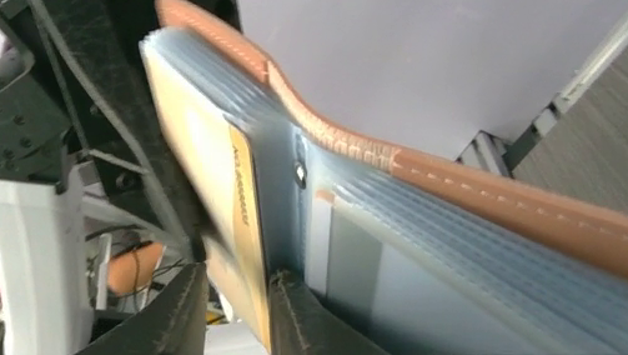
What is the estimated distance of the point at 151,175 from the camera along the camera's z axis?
16.9cm

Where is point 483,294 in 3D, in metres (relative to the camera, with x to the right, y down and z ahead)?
(0.027, 0.019, 0.091)

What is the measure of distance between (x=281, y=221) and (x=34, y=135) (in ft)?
0.674

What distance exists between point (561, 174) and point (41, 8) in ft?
1.622

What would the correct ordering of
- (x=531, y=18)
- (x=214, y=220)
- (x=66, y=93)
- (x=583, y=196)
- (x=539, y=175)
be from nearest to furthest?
(x=214, y=220) < (x=66, y=93) < (x=583, y=196) < (x=539, y=175) < (x=531, y=18)

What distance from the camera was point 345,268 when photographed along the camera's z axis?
4.54 inches

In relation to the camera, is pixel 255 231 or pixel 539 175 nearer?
pixel 255 231

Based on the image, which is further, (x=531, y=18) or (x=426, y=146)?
(x=426, y=146)

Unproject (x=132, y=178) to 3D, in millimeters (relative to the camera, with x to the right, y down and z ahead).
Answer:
(-69, 0, 201)

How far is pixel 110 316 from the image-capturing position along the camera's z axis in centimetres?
43.7

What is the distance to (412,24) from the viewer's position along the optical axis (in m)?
0.603

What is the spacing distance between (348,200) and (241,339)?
1.108ft

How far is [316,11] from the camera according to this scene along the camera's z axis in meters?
0.589

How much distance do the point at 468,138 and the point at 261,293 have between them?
601 millimetres

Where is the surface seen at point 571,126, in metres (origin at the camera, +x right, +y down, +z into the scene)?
(0.243, -0.047, 0.553)

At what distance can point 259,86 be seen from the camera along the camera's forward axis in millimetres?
128

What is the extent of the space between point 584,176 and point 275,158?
46.2 cm

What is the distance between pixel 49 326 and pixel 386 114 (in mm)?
456

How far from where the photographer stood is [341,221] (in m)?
0.111

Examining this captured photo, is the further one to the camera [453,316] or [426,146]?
[426,146]

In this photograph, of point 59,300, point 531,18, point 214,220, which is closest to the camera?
point 214,220

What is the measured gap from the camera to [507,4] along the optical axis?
594 mm

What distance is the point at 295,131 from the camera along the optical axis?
0.120 metres
